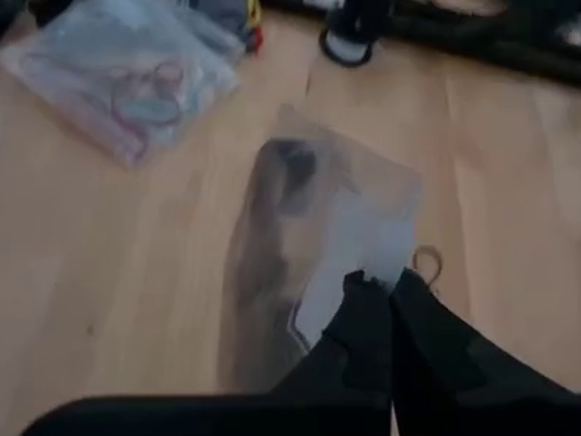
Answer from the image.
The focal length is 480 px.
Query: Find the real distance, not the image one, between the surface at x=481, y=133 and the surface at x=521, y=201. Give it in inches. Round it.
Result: Roughly 4 in.
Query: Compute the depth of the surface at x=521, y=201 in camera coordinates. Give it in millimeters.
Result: Roughly 499 mm.
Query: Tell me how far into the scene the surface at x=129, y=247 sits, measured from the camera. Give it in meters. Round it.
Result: Roughly 0.40 m.
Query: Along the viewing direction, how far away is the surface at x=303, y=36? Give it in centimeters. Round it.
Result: Roughly 57 cm.
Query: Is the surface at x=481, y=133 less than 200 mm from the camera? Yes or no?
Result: No.
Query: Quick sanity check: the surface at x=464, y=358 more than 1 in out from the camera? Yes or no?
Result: Yes.
